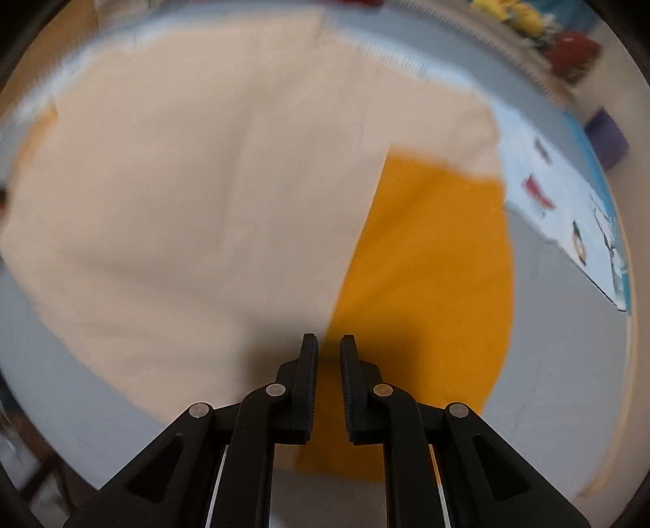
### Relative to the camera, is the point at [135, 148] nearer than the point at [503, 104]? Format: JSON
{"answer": true}

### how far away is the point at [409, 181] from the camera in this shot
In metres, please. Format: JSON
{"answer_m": 0.163}

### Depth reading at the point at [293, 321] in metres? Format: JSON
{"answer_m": 0.136}

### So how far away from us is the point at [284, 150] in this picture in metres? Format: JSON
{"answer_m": 0.169}

